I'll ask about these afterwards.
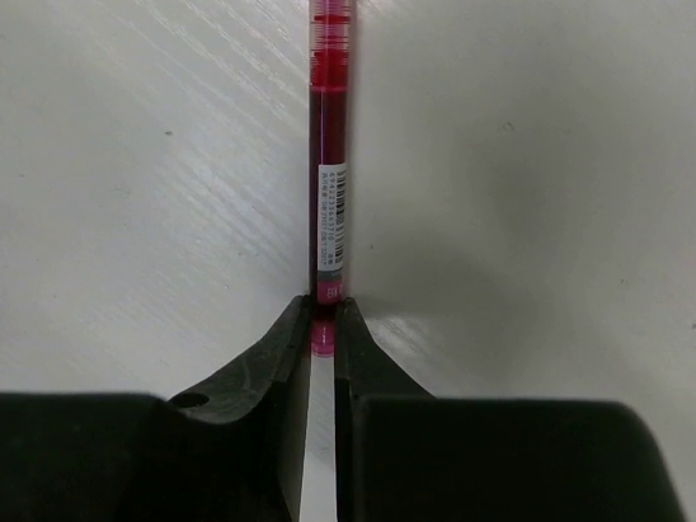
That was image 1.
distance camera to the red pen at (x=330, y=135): 12 centimetres
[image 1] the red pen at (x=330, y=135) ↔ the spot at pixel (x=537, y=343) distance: 8 centimetres
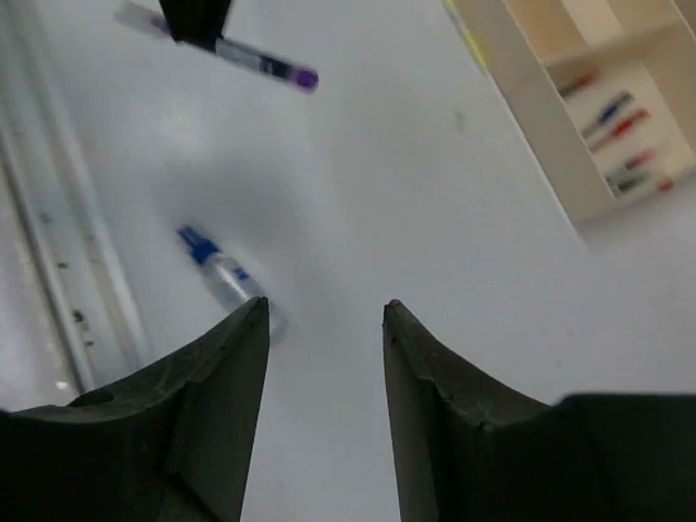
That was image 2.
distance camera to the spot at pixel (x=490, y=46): 58 centimetres
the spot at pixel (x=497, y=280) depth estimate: 52 centimetres
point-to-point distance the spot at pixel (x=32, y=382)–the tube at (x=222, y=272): 18 centimetres
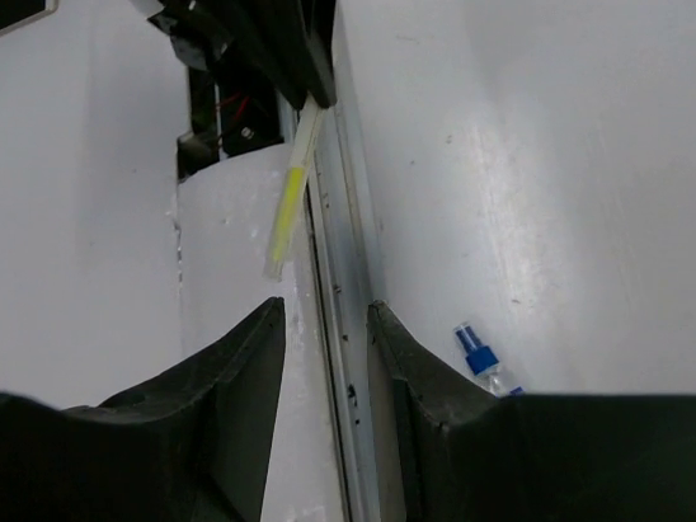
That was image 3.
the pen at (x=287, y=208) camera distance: 21 centimetres
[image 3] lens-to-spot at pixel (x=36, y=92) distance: 67 centimetres
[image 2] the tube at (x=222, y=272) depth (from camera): 44 centimetres
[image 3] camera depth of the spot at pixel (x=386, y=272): 46 centimetres
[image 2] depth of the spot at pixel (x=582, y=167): 53 centimetres
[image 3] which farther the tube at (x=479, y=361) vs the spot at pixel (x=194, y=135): the spot at pixel (x=194, y=135)
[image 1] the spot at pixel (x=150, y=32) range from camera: 12 centimetres
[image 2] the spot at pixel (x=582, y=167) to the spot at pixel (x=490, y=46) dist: 18 centimetres
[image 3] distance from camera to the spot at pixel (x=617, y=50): 44 centimetres
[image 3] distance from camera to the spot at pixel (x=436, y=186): 47 centimetres
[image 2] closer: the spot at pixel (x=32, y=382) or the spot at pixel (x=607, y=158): the spot at pixel (x=32, y=382)
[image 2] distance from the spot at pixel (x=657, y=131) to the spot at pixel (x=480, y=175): 25 centimetres
